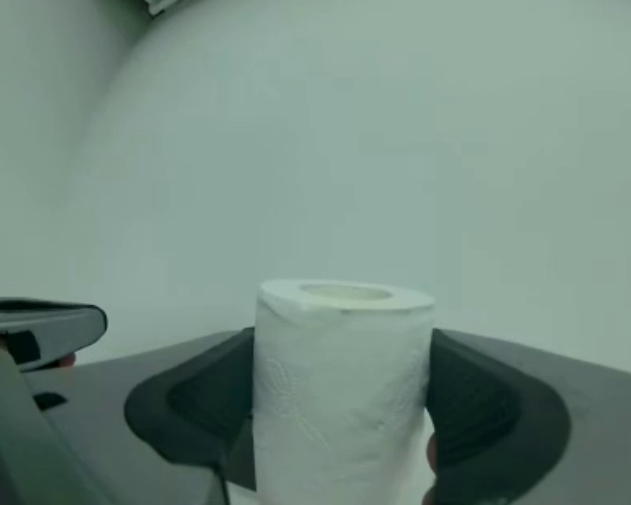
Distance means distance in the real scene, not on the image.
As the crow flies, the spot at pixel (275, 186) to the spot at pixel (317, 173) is 2.9 inches.
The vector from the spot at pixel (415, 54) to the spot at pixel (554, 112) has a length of 10.9 inches.
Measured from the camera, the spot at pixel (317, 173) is 14.2 inches away.
